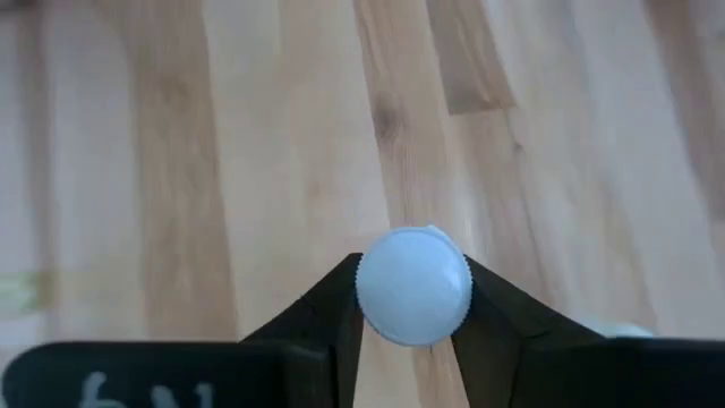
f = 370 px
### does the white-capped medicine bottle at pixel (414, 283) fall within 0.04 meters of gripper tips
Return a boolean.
True

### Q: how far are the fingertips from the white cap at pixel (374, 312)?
About 22 millimeters.

